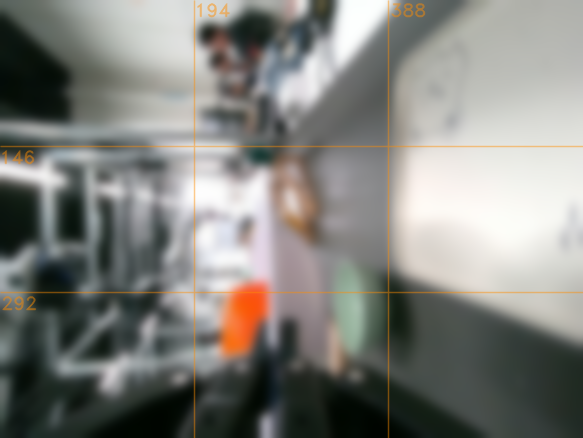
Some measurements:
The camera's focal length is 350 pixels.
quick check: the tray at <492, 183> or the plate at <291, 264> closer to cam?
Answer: Pretty sure it's the plate.
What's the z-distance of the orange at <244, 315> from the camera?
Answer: It's about 19.1 cm away.
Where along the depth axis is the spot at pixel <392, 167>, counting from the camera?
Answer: 49.6 cm, roughly.
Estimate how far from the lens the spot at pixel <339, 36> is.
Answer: Maybe 77.9 cm.
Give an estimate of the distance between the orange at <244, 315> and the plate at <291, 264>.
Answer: ~3.9 cm
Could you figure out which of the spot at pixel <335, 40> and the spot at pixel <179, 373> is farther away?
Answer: I think the spot at pixel <335, 40>.
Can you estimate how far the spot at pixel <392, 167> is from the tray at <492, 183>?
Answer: approx 20.0 cm
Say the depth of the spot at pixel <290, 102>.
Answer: Looks like 107.8 cm.
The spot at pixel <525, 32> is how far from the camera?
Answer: Around 26.9 cm.
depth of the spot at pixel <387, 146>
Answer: Roughly 51.1 cm from the viewpoint.
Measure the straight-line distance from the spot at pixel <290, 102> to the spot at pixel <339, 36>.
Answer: 32.3 cm or so.
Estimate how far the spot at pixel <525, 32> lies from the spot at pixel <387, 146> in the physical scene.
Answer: About 24.8 cm, straight-line.
